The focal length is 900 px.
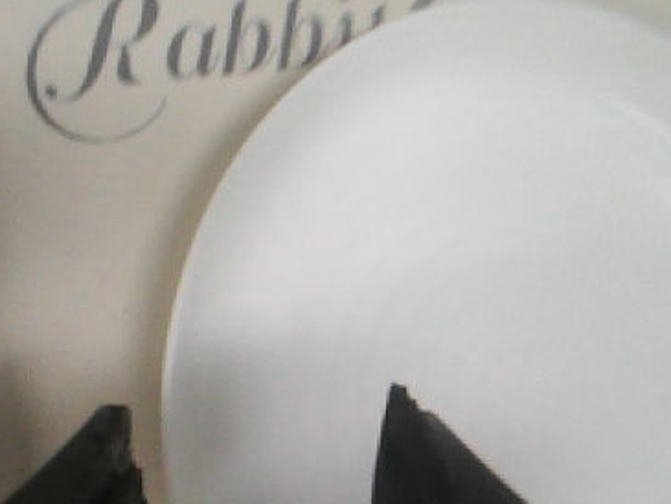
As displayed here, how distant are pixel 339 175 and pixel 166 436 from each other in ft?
0.23

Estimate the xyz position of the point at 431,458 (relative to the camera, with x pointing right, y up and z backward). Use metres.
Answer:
(0.011, -0.024, -0.106)

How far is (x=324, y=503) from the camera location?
18.6cm

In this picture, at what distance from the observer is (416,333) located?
203mm

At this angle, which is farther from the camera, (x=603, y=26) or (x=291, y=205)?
(x=603, y=26)

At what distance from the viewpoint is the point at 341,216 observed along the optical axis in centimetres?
20.0

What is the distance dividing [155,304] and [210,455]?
32mm

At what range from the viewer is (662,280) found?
0.23m

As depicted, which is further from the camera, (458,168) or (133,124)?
(458,168)

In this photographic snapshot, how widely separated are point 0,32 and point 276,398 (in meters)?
0.09

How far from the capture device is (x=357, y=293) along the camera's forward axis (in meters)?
0.20

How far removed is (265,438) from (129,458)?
0.08m

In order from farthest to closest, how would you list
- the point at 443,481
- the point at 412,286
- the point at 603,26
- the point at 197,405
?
1. the point at 603,26
2. the point at 412,286
3. the point at 197,405
4. the point at 443,481

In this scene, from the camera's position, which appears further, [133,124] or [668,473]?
[668,473]

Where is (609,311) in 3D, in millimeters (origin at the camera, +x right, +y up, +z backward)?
(67, -15, -226)

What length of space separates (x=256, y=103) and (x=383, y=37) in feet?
0.10

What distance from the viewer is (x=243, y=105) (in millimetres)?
198

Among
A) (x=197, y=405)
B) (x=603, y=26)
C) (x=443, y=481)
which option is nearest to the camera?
(x=443, y=481)

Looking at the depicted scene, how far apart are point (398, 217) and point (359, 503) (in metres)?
0.06

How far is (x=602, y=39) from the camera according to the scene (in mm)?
227

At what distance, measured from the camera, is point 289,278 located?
19.2cm

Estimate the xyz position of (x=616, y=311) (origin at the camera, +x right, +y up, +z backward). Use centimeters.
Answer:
(6.9, -1.5, -22.7)

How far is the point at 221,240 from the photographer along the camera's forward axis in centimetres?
18.2
